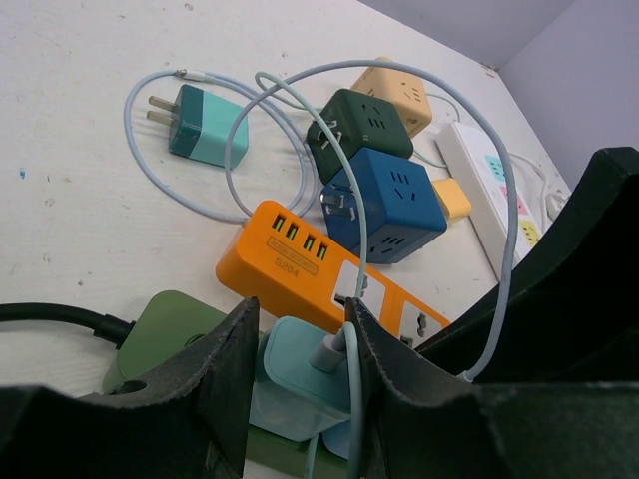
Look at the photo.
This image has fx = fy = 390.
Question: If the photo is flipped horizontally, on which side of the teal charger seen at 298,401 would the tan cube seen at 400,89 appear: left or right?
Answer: Left.

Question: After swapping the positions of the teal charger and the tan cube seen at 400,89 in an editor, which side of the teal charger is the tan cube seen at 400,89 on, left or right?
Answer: Left.

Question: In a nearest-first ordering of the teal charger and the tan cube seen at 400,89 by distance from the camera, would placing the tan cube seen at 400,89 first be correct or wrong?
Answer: Wrong.

